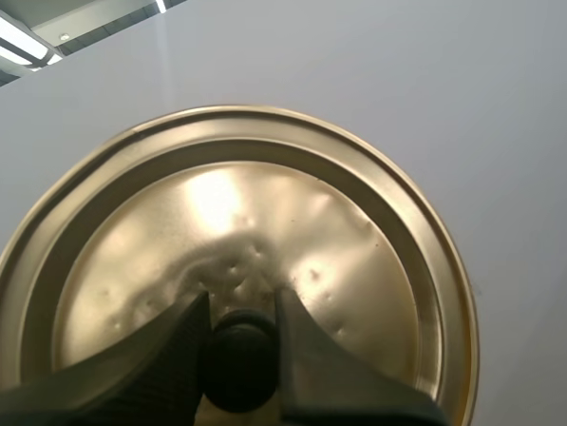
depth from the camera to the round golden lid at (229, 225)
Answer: approximately 13.9 cm
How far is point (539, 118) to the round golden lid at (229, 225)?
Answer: approximately 39.5 cm
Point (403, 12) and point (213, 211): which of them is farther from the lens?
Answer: point (403, 12)
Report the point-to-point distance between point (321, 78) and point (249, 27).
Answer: approximately 8.6 cm
